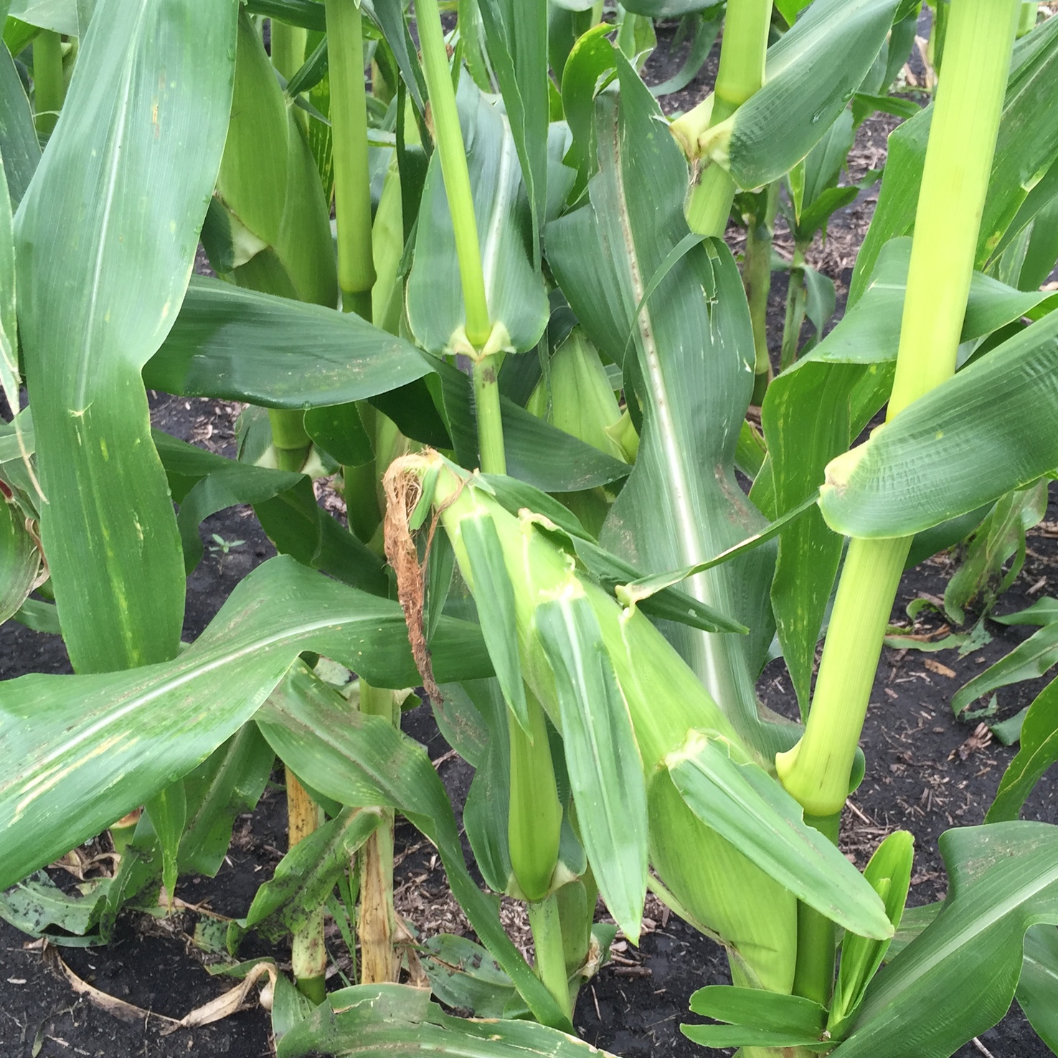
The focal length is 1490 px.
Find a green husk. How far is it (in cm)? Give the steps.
Location: (652, 716)
Edges: (432, 452), (792, 979)
Size in pixels = sqrt((792 - 432)^2 + (979 - 452)^2) = 638 px
True size: about 24.4 cm
Distance = focal length * true size / size in pixels = 1490 * 24.4 / 638 = 57.0 cm
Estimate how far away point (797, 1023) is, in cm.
62.2
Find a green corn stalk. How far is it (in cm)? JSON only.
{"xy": [519, 734], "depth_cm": 68.2}
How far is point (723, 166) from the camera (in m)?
0.717
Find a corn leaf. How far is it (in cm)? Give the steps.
Location: (672, 384)
Edges: (618, 56), (747, 739)
Size in pixels = sqrt((747 - 618)^2 + (739 - 56)^2) = 695 px
True size: about 34.4 cm
Distance = focal length * true size / size in pixels = 1490 * 34.4 / 695 = 73.7 cm
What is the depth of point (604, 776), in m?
0.512
